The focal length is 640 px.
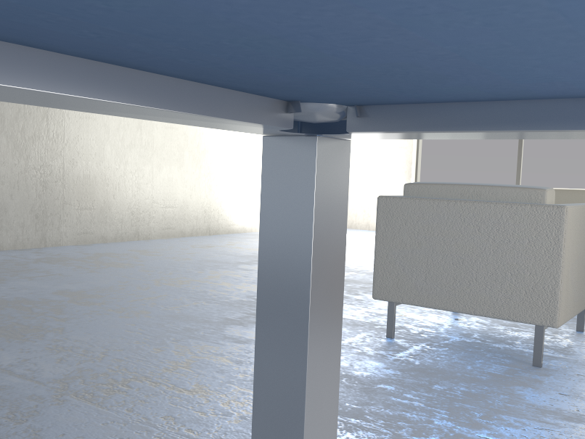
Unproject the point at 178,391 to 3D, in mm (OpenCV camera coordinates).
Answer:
(-340, 516, 1921)

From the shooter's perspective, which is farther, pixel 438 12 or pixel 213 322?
pixel 213 322

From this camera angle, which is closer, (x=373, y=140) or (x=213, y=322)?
(x=213, y=322)

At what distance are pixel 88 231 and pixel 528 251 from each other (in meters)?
4.20

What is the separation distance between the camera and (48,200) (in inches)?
208

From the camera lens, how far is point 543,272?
2316 millimetres

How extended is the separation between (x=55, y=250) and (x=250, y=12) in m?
5.05

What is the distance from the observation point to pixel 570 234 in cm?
233

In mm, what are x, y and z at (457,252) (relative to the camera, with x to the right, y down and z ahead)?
(639, 126, 2497)

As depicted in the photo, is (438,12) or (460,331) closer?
(438,12)

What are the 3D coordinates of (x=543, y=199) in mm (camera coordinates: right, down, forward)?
(923, -72, 2373)

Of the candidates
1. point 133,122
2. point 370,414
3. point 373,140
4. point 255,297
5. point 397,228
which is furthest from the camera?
point 373,140

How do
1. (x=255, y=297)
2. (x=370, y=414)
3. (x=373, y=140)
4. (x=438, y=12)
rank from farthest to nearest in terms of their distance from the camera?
(x=373, y=140) > (x=255, y=297) > (x=370, y=414) > (x=438, y=12)

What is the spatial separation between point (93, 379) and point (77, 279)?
6.37 feet

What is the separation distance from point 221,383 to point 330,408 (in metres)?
1.03

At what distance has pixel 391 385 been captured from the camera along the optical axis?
6.77 ft

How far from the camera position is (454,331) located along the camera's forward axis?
286 cm

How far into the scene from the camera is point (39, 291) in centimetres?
339

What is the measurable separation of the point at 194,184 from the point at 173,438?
17.1 feet

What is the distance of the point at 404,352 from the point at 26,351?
139 cm

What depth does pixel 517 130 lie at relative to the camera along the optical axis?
0.76 meters

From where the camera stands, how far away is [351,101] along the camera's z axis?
83 centimetres

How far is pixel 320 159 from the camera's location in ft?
3.18
